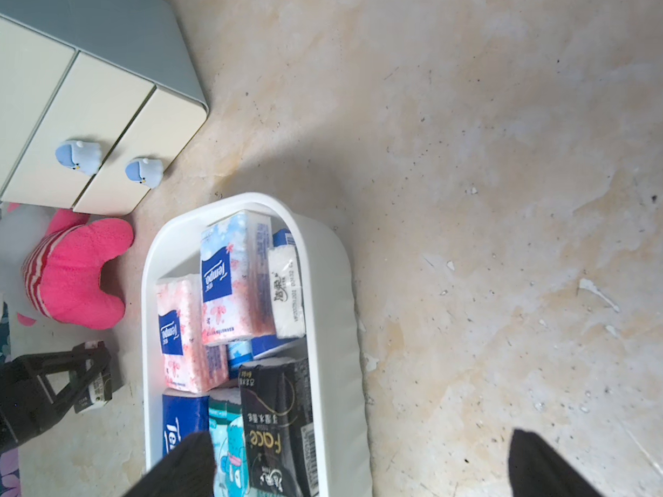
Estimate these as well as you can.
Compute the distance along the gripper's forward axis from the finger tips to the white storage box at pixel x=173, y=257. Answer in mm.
approx. 186 millimetres
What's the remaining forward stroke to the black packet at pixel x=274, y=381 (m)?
approx. 0.077 metres
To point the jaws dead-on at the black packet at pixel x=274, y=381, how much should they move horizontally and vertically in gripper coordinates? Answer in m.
0.038 metres left, 0.054 metres down
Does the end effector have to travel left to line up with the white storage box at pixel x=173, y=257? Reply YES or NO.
YES
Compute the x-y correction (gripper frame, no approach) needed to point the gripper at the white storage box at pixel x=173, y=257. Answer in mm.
136 millimetres left, 45 millimetres down
